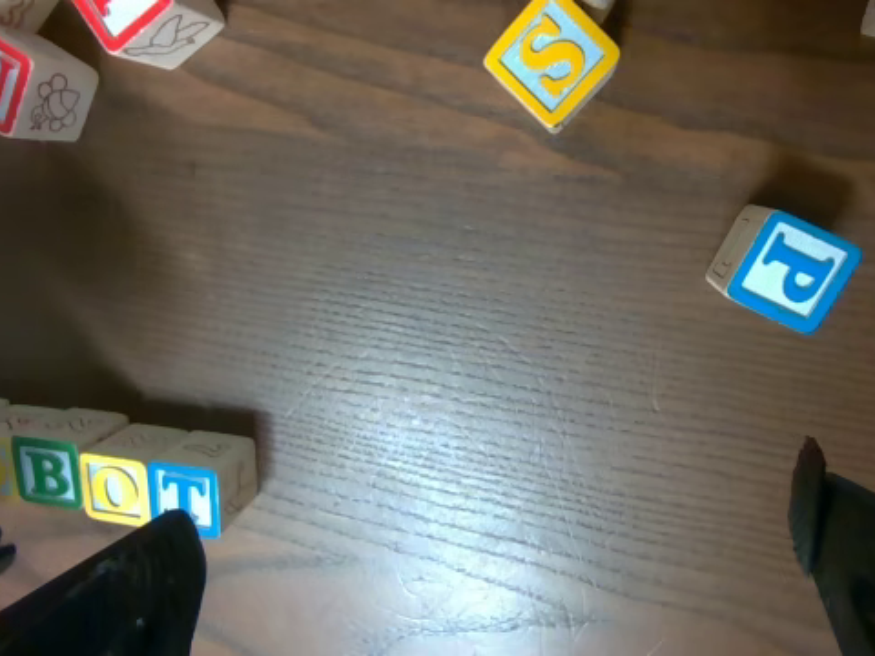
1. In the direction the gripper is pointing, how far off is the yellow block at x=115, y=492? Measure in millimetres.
113 mm in the pointing direction.
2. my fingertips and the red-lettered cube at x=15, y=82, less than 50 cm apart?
Yes
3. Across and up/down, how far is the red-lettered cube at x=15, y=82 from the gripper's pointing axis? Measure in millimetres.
Move the gripper 157 mm to the left and 64 mm up.
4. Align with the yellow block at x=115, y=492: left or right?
That's left.
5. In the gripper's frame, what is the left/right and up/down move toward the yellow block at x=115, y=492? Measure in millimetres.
The sideways and vertical offset from the gripper's axis to the yellow block at x=115, y=492 is 147 mm to the left and 87 mm down.
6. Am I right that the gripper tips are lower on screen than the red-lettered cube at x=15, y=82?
Yes.
